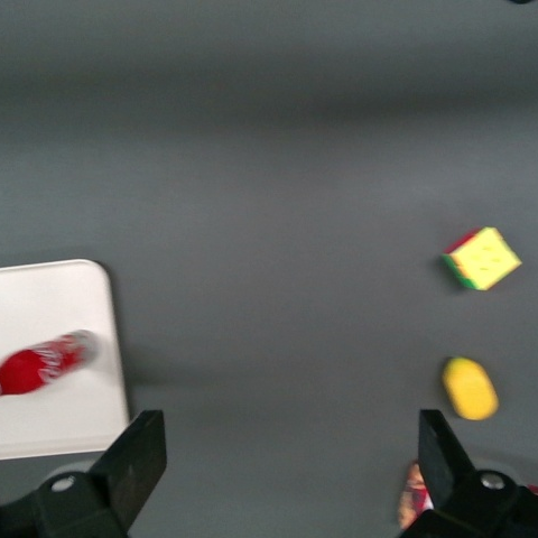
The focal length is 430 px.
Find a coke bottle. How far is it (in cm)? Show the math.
Location: (34, 367)
Edge pixels: (17, 352), (35, 389)
Apparent size = sqrt((35 - 17)**2 + (389 - 352)**2) = 41 px
True size ~ 4.7 cm
Distance = focal length * true size / apparent size = 430 * 4.7 / 41 = 49.3 cm
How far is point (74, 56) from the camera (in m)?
0.574
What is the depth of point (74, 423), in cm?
60.4
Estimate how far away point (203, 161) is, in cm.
57.7
